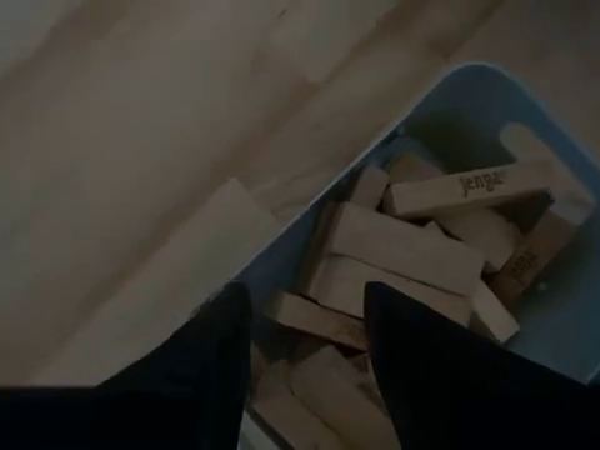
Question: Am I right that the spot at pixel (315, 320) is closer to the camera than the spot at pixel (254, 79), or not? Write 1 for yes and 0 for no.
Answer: 1

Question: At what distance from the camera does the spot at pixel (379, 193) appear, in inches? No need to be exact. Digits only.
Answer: 8

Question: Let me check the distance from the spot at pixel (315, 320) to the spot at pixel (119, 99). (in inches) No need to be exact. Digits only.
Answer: 7

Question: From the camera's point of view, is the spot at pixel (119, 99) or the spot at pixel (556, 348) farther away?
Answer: spot at pixel (119, 99)

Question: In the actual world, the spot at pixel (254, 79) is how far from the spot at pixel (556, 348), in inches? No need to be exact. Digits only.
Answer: 9

